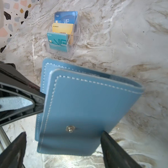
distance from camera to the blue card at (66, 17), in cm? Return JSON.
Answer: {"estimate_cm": 30.8}
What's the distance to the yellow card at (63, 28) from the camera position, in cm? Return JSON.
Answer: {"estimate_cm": 30.6}
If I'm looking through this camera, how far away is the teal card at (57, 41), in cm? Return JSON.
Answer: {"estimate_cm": 32.0}
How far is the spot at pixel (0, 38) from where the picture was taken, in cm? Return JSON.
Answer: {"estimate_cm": 45.8}
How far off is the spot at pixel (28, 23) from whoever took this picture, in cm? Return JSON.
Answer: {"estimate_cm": 45.8}
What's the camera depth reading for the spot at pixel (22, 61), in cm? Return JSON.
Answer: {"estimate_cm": 37.5}
